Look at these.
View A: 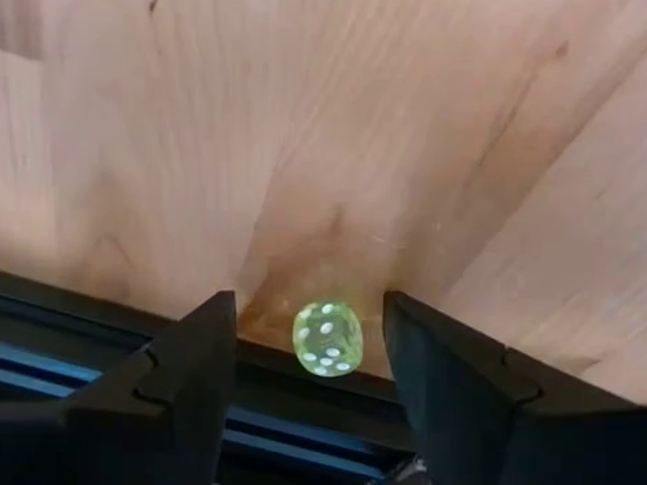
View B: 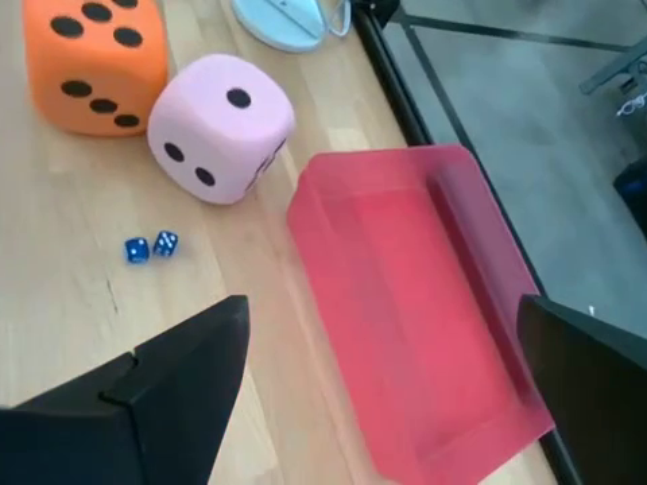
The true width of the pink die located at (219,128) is 8cm.
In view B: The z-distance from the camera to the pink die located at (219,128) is 28cm.
